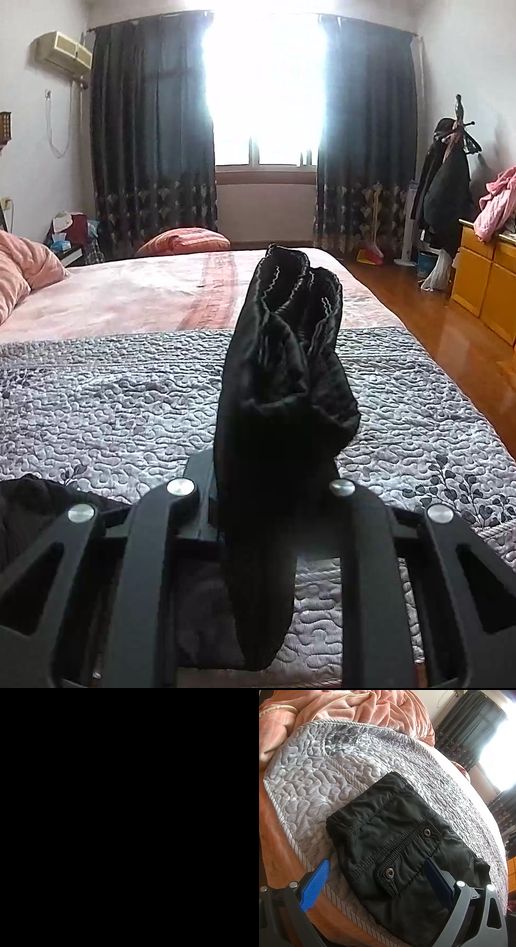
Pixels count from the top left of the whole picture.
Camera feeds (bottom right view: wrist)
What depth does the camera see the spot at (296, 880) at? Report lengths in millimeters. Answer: ~105 mm
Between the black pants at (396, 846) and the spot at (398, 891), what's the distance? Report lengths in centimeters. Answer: ~5.6 cm
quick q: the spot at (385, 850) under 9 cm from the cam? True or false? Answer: False
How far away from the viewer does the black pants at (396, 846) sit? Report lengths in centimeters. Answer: ~14.9 cm
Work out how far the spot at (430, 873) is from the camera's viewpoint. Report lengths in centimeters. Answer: ~9.6 cm
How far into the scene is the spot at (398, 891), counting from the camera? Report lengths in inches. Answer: ~4.7 in
